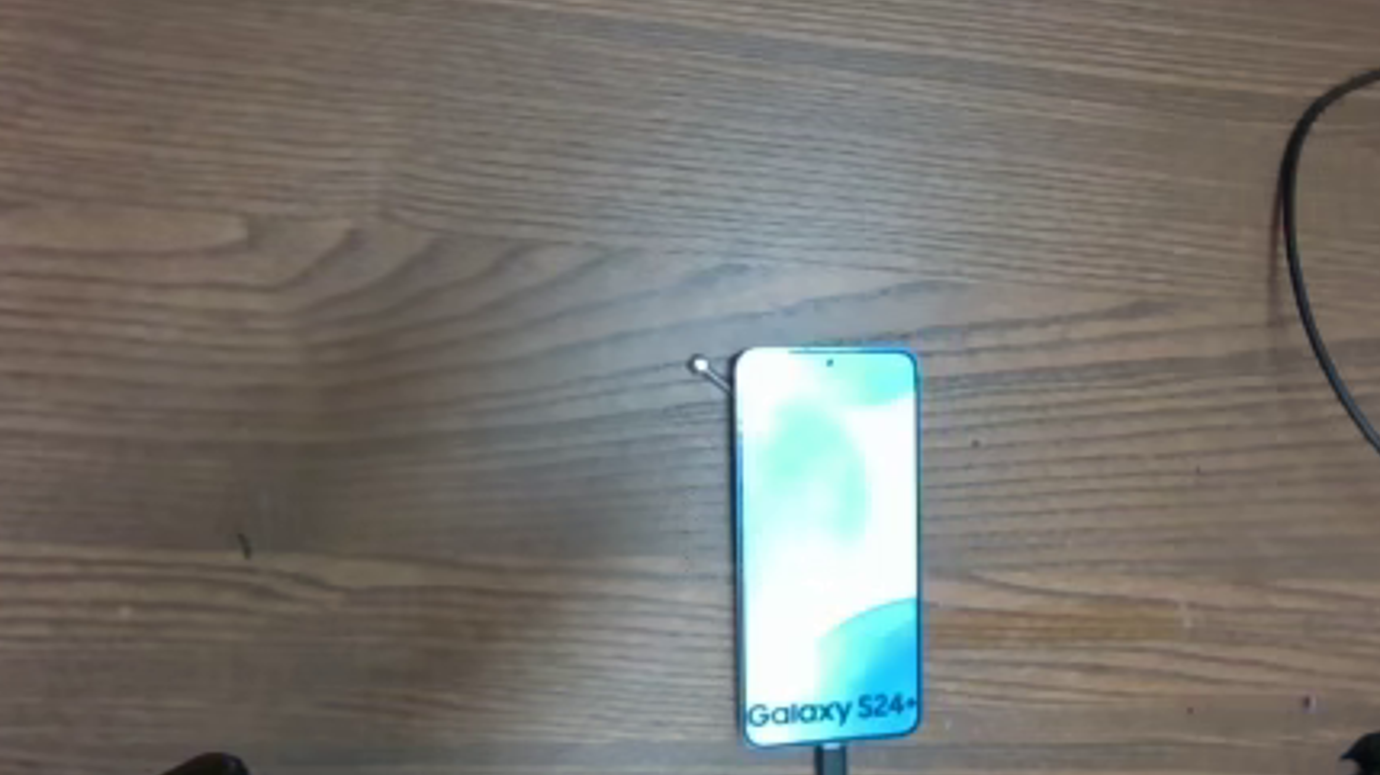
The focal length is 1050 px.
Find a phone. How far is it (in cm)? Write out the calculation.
Position in the image: (821, 397)
Endpoints: (824, 347), (829, 740)
Span in the image = √((829 − 824)² + (740 − 347)²) = 393 px
Real span ≈ 15.6 cm
Distance from the camera = focal length × real span / span in the image = 1050 × 15.6 / 393 = 41.7 cm
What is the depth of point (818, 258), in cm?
42.2
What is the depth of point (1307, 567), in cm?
47.0
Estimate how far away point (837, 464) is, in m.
0.415
